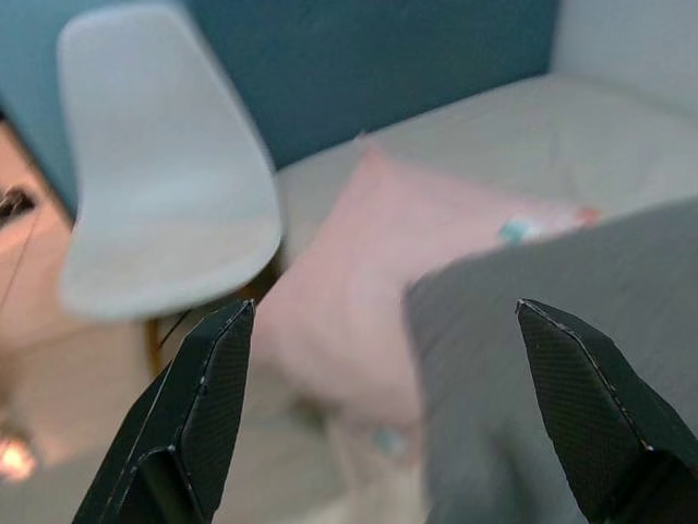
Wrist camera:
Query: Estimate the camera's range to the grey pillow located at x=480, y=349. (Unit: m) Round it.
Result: 0.27 m
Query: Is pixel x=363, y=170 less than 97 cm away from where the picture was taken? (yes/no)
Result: yes
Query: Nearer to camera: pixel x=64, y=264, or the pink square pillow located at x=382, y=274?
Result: the pink square pillow located at x=382, y=274
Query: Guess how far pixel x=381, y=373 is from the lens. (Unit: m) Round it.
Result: 0.42 m
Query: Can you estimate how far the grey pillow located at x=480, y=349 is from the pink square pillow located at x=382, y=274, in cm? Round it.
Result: 22 cm
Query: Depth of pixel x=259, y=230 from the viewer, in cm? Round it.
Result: 82 cm
